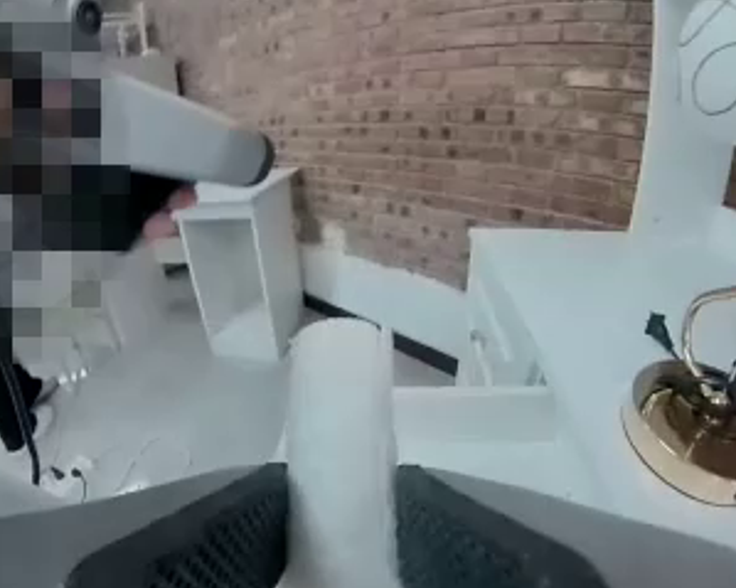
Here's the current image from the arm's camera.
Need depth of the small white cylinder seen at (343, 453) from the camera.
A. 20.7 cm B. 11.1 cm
B
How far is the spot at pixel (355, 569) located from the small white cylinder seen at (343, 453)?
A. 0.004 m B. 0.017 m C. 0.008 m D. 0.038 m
D
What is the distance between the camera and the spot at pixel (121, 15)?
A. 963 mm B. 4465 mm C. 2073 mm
C
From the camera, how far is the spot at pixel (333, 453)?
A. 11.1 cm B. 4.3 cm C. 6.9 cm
A
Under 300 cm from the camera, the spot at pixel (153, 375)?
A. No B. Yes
B
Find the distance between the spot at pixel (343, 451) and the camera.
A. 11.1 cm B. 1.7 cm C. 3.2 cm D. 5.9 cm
A
